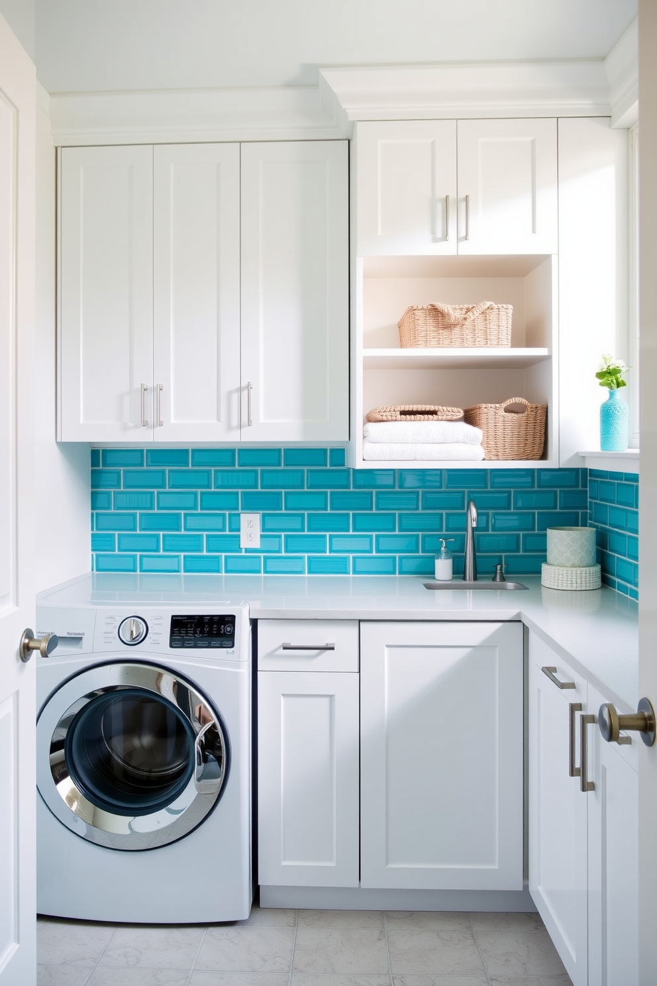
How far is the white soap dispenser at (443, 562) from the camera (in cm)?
234.8
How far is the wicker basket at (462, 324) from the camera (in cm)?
215.8
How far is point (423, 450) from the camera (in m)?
2.14
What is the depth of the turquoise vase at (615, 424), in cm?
199.0
